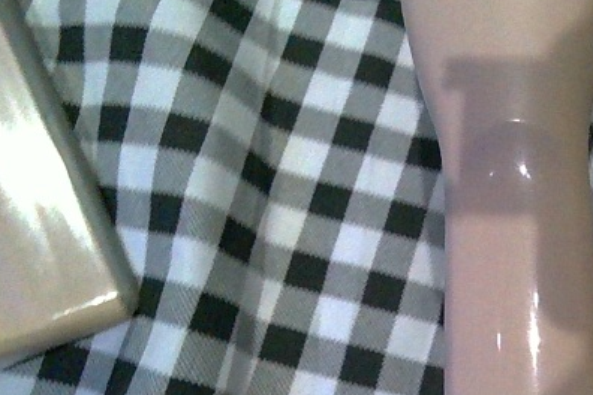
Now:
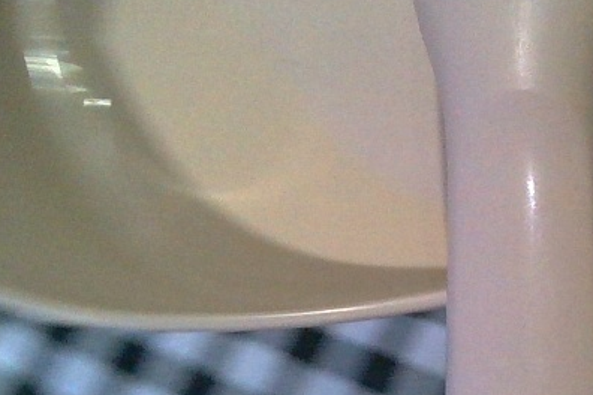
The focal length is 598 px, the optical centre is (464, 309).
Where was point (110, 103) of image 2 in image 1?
out of view
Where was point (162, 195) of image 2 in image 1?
out of view
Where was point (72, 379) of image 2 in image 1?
out of view
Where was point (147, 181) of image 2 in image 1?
out of view
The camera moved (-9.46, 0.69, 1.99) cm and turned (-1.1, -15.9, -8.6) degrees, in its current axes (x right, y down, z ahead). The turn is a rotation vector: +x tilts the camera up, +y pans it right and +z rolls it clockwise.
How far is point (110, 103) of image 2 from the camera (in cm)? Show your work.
Match in image 1: out of view, so can't triangulate
Estimated depth ≈ 17.3 cm
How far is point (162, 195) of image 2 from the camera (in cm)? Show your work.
Match in image 1: out of view, so can't triangulate
Estimated depth ≈ 16.6 cm
